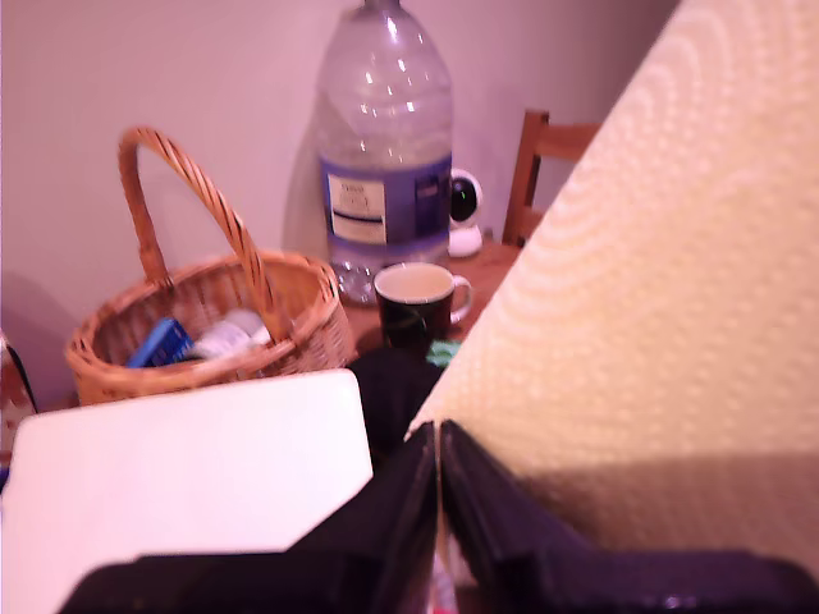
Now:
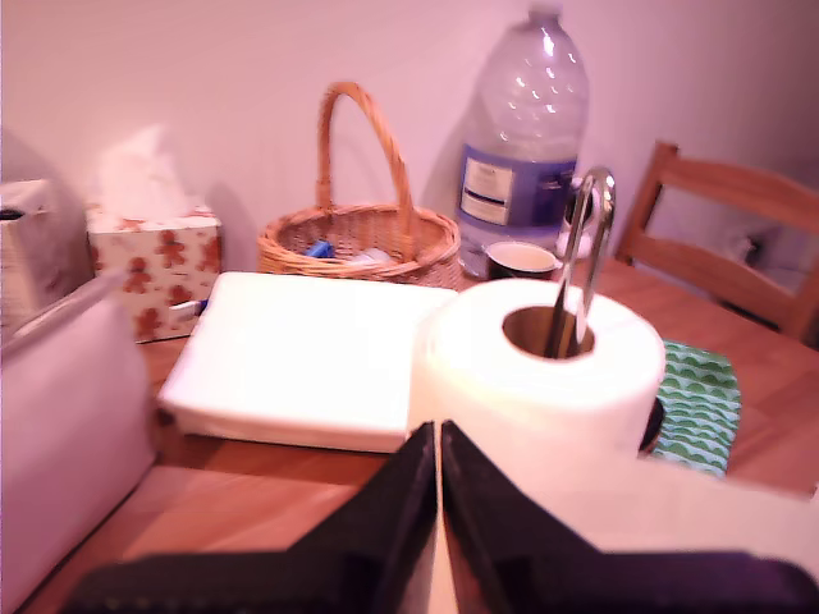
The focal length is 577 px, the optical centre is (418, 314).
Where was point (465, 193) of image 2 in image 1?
[333, 215]
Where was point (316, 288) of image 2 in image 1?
[161, 412]
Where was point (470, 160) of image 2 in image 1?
[331, 177]
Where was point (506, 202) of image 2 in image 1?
[383, 220]
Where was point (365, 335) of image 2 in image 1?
[241, 469]
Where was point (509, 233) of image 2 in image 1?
[394, 252]
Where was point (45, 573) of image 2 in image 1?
out of view
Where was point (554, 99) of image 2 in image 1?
[412, 92]
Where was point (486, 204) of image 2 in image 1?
[361, 225]
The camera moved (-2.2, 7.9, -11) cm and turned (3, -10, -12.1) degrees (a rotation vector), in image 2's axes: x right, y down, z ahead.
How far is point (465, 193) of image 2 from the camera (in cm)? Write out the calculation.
Match in image 1: (333, 215)
Lens distortion: small
Without the rotation = (333, 215) rotated by (-3, 10, 12.1) degrees = (453, 241)
Disparity in y = 241 - 193 = 48 px
Pixels from centre = 241 - 314 = -73 px
Depth = (focal length * move down - pixels from centre * move ahead) / disparity = (577 * 7.9 - (-73) * (-11)) / 48 = (4558.3 - 803) / 48 = 3755.3 / 48 = 78.2 cm
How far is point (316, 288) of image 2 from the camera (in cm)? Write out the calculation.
Match in image 1: (161, 412)
Lens distortion: small
Without the rotation = (161, 412) rotated by (-3, 10, 12.1) degrees = (255, 393)
Disparity in y = 393 - 288 = 105 px
Pixels from centre = 393 - 314 = 79 px
Depth = (focal length * move down - pixels from centre * move ahead) / disparity = (577 * 7.9 - 79 * (-11)) / 105 = (4558.3 - (-869)) / 105 = 5427.3 / 105 = 51.7 cm
